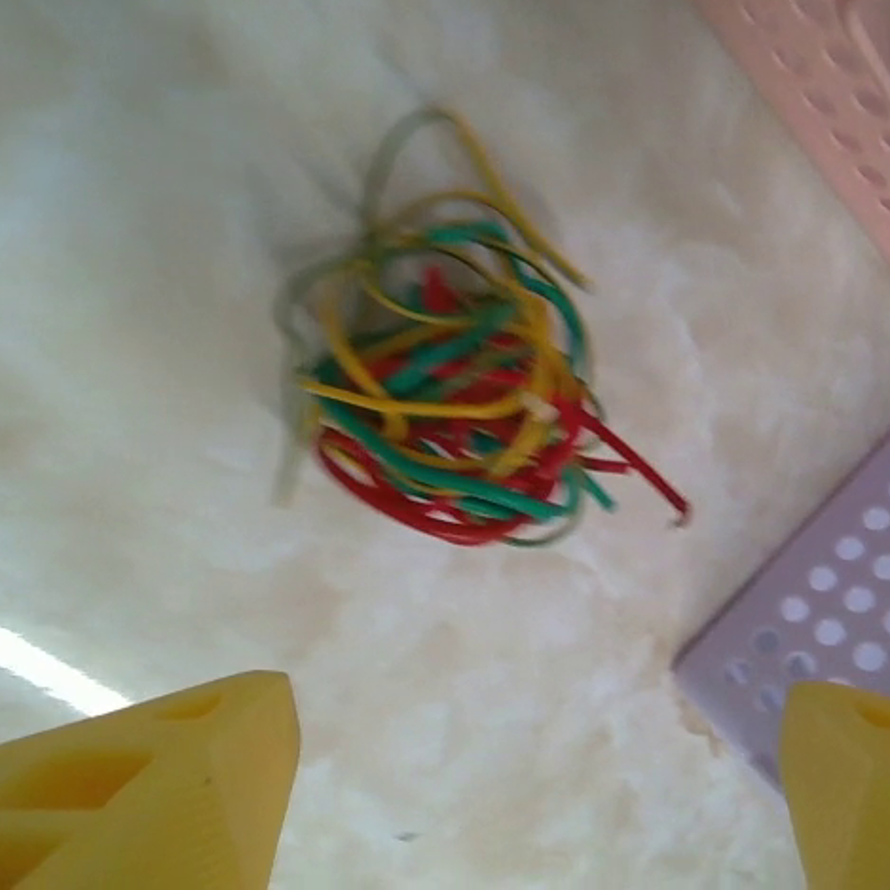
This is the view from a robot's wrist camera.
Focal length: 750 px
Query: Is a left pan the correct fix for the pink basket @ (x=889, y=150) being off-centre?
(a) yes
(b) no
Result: b
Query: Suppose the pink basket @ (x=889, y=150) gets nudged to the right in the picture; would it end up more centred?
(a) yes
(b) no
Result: b
